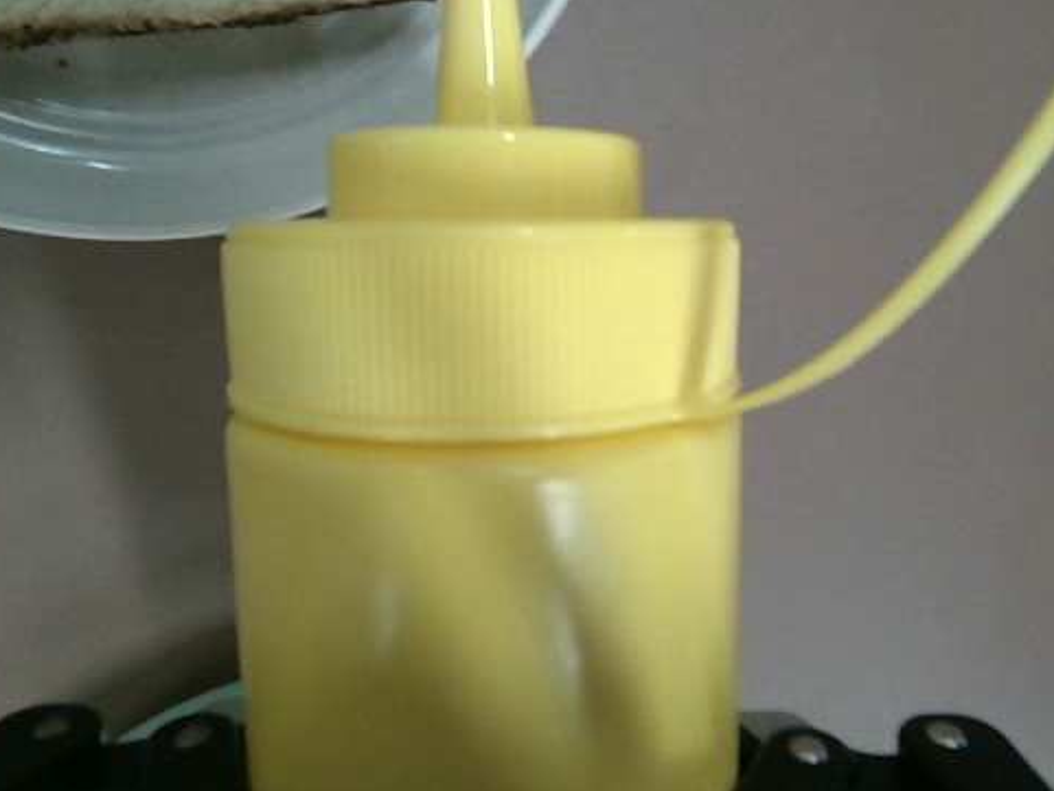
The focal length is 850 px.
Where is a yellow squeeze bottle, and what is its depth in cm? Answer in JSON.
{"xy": [487, 485], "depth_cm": 7.9}
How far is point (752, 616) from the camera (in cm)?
33.7
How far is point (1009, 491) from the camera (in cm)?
36.0
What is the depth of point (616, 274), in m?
0.081
